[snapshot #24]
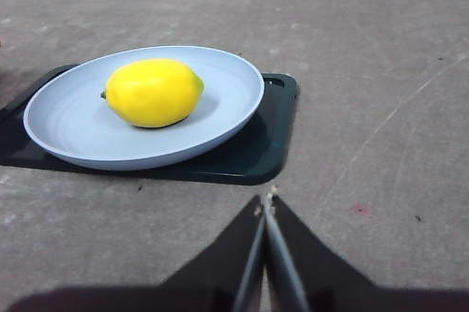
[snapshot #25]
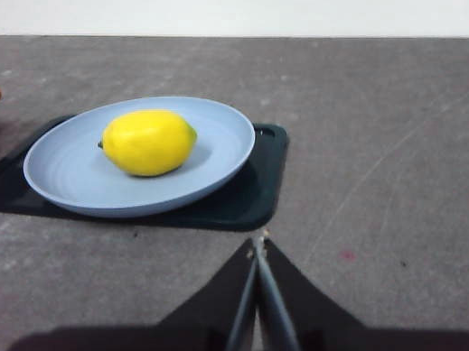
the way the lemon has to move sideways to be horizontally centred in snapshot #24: right.
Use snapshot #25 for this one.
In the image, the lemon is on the left.
